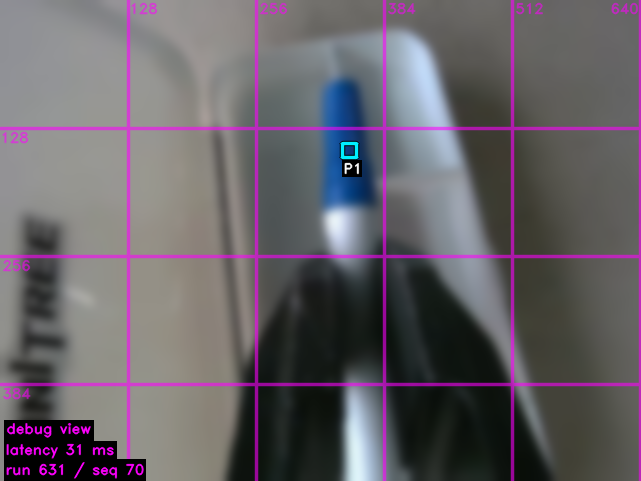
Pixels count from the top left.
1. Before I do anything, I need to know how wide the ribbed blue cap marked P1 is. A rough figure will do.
About 11 millimetres across.
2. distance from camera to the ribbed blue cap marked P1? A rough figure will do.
Its depth is about 99 millimetres.
